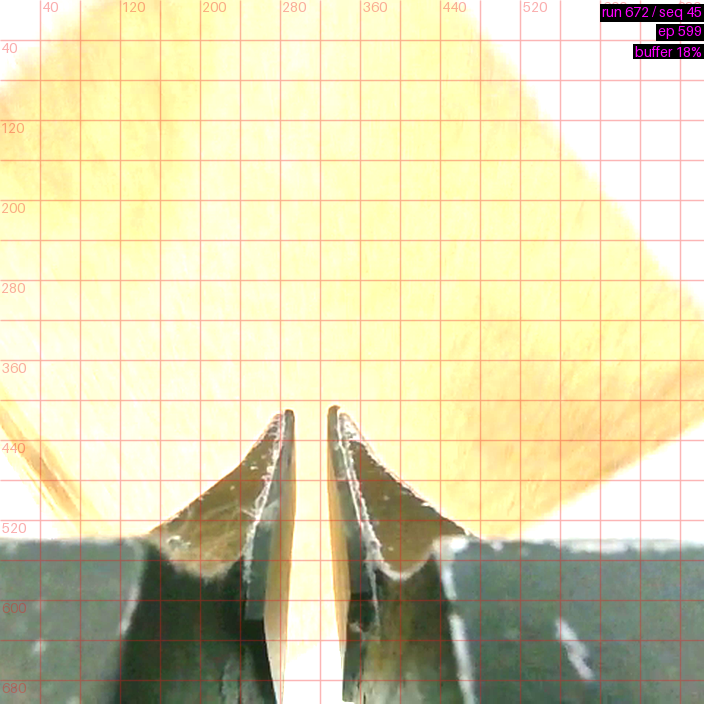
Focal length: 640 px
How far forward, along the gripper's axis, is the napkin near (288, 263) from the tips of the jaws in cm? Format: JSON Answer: {"estimate_cm": 9.2}
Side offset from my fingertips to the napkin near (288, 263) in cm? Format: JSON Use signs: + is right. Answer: {"right_cm": -0.9}
